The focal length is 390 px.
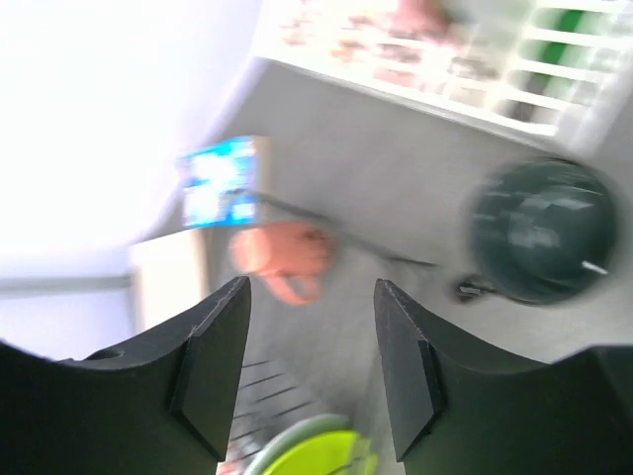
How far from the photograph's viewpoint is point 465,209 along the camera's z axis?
359 mm

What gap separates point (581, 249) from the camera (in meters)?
0.229

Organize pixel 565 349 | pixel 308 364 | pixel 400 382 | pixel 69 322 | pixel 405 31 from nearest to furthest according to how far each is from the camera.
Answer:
1. pixel 400 382
2. pixel 565 349
3. pixel 405 31
4. pixel 308 364
5. pixel 69 322

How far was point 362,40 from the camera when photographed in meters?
0.405

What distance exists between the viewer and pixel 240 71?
60.7 centimetres

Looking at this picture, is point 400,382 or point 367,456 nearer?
point 400,382

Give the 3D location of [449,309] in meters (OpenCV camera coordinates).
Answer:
(0.125, 0.068, 0.367)

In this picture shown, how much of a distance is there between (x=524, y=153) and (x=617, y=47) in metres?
0.097

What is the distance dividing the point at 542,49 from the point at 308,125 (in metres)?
0.289

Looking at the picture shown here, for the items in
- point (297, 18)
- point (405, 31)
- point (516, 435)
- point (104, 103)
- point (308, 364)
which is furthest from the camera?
point (104, 103)

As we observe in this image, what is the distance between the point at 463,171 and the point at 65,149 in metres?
0.606

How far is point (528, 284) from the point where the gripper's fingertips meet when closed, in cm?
16.6

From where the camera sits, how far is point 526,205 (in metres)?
0.247

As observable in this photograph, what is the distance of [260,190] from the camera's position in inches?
22.45

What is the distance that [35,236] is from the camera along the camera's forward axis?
0.769 metres

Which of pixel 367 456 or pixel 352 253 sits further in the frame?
pixel 352 253

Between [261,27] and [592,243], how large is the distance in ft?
1.673

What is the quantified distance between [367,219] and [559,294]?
0.776 ft

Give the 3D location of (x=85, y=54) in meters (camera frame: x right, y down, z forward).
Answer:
(-0.305, -0.239, 0.502)

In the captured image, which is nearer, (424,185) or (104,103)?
(424,185)

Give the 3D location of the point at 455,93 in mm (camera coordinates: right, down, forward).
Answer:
(104, -108, 290)

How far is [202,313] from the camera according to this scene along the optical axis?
10.1cm

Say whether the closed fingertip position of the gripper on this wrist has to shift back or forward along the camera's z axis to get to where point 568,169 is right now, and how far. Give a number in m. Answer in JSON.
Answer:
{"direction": "forward", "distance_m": 0.080}

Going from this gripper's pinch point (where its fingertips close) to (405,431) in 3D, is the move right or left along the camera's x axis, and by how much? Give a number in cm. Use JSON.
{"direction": "right", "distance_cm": 2.4}

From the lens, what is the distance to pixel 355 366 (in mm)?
449

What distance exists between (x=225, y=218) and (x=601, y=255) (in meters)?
0.515

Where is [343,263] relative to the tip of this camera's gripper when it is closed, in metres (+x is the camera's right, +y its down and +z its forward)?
(0.034, 0.014, 0.318)
